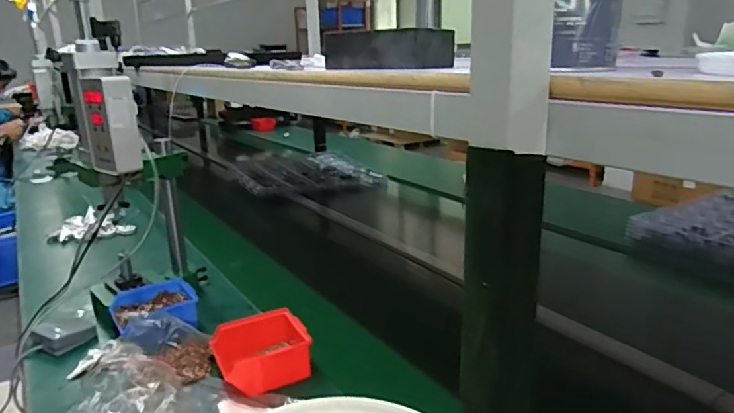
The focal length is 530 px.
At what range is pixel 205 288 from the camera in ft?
3.902

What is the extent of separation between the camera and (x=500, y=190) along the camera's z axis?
1.246ft

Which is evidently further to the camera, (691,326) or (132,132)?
(691,326)

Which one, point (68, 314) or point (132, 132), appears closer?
point (132, 132)

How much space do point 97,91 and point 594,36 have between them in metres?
0.762

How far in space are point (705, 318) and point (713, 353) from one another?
0.288ft

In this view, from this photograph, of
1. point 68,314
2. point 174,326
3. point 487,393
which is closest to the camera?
point 487,393

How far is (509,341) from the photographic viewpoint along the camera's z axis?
16.24 inches

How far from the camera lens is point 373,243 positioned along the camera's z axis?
1998mm

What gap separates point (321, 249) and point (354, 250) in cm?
12.5

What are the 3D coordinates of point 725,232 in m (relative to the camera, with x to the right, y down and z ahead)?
(0.856, 0.062, 1.271)

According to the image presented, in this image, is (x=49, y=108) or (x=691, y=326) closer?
(x=691, y=326)

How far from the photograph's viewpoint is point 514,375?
0.427 metres

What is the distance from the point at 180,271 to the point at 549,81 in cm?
95.0

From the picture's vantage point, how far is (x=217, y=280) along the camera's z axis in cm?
122.8

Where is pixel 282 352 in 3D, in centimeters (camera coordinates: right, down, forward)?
(-12.6, 21.7, 79.0)

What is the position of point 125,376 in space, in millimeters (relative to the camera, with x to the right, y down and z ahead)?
(-321, 225, 706)

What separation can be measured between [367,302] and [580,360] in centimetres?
77.3

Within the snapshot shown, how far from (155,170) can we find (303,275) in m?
1.066

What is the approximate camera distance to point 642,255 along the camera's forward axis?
4.592ft

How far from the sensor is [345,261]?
2013 mm

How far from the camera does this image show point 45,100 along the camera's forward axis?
2439 millimetres

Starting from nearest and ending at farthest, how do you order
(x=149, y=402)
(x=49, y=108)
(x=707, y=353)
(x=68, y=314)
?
(x=149, y=402), (x=68, y=314), (x=707, y=353), (x=49, y=108)
